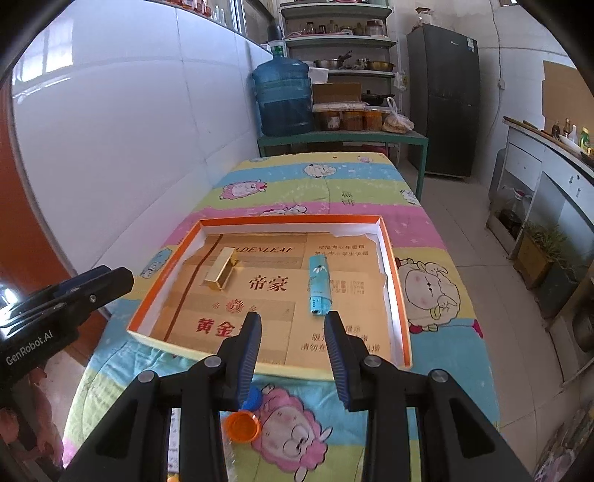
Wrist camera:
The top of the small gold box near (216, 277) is 1.1 in above the table.
